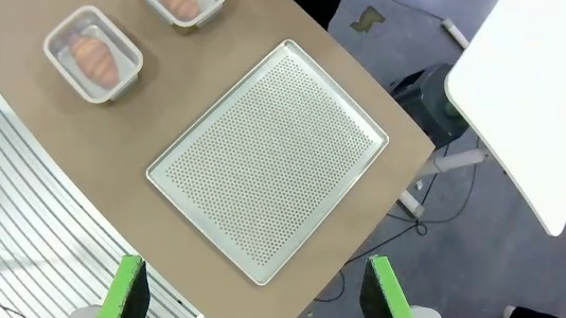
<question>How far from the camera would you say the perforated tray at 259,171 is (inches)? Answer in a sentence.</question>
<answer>From the viewpoint of this photo, the perforated tray at 259,171 is 28.8 inches away.</answer>
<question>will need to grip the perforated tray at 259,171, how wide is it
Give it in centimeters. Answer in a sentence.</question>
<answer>The estimated width of the perforated tray at 259,171 is 40.5 centimeters.</answer>
